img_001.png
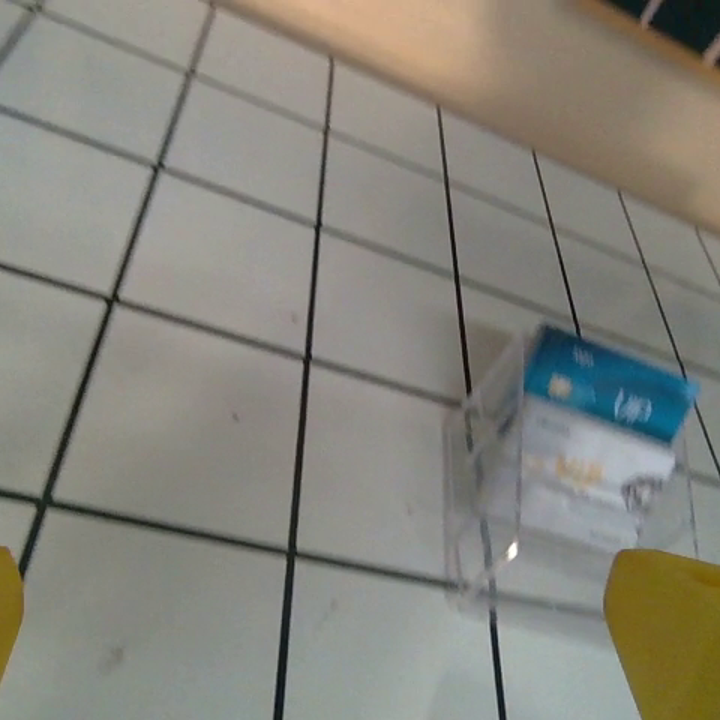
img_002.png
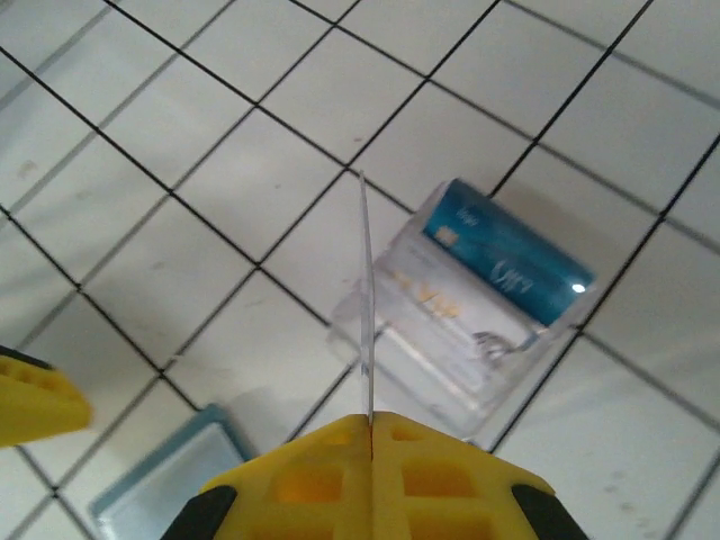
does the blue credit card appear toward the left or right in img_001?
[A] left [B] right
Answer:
[B]
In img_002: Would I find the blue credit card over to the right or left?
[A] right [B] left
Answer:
[A]
